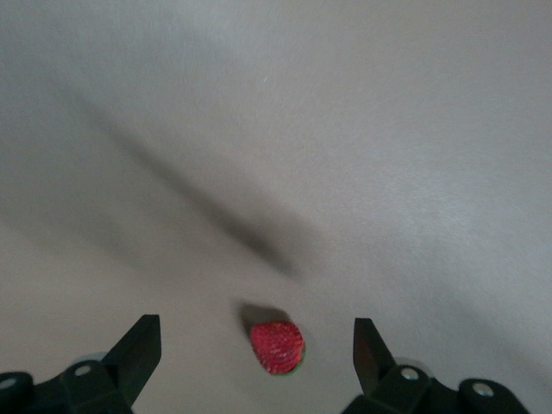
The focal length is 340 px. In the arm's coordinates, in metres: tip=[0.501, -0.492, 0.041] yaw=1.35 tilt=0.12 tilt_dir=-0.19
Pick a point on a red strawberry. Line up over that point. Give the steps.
Red strawberry: at (277, 341)
Spot straight below the gripper: (261, 294)
Offset right in the image ≈ 0.009 m
Offset up in the image ≈ -0.026 m
Image right, in the arm's axes = (cos(yaw), sin(yaw)) = (cos(1.35), sin(1.35)) = (0.219, 0.976)
Image up, in the arm's axes = (-sin(yaw), cos(yaw)) = (-0.976, 0.219)
Move = offset right × image right + offset up × image up = 0.009 × (0.219, 0.976) + (-0.026) × (-0.976, 0.219) = (0.027, 0.003) m
New position = tip + move = (0.501, -0.492) + (0.027, 0.003) = (0.528, -0.489) m
Length of the move = √(0.027² + 0.003²) = 0.027 m
Already lined up (within 0.02 m)? 0.027 ≥ 0.02, so no
